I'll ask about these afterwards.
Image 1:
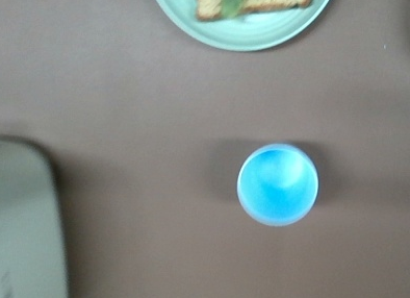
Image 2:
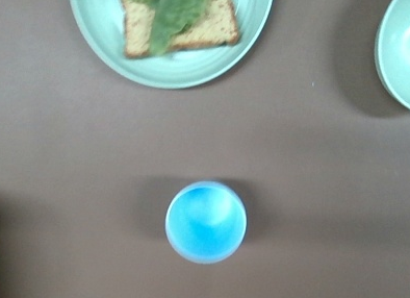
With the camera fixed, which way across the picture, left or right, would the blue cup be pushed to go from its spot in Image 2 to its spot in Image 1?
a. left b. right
b.
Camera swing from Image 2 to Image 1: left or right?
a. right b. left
b.
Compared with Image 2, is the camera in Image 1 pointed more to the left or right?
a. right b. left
b.
